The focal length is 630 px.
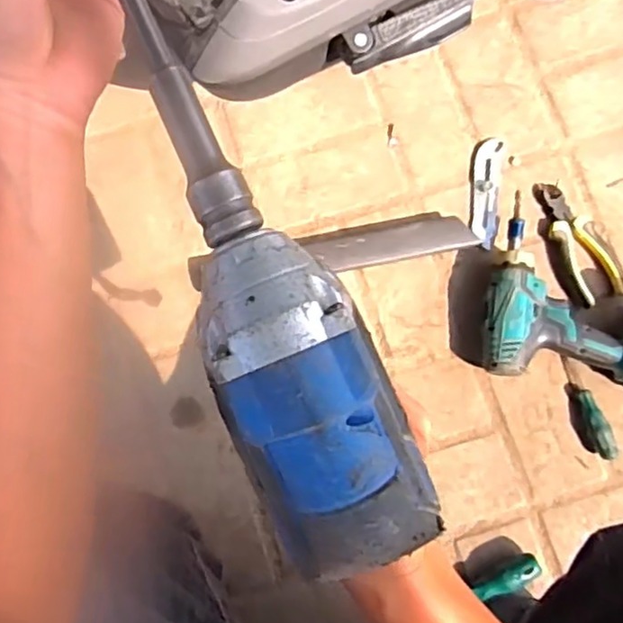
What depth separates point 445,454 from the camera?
0.778 meters

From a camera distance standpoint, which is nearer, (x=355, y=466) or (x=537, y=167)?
(x=355, y=466)

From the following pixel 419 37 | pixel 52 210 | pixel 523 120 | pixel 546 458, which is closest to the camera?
pixel 52 210

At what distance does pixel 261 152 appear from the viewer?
83.0 centimetres

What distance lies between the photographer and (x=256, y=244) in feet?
0.743

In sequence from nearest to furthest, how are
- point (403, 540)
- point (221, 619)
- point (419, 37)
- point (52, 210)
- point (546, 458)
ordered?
point (403, 540) → point (52, 210) → point (221, 619) → point (419, 37) → point (546, 458)

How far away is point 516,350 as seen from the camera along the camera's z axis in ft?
2.444

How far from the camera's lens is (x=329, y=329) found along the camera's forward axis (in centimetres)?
21.5

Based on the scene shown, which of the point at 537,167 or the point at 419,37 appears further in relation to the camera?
the point at 537,167

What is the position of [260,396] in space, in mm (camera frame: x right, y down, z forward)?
(-18, 29, 215)

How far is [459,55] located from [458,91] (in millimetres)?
53

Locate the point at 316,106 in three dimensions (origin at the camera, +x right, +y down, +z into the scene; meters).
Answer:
(0.003, -0.265, 0.837)

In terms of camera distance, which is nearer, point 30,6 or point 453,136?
point 30,6

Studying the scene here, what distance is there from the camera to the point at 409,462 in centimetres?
22.3

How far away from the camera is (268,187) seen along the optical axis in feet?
2.726

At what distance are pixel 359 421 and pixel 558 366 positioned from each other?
25.26 inches

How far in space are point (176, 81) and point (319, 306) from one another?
10.4 cm

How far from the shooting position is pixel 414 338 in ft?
2.596

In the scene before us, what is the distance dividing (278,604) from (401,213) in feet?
1.604

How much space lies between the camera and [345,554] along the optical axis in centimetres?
21.0

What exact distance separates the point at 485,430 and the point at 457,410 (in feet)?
0.123

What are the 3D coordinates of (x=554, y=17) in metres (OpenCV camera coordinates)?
(0.310, -0.381, 0.887)

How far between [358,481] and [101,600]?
0.682 ft
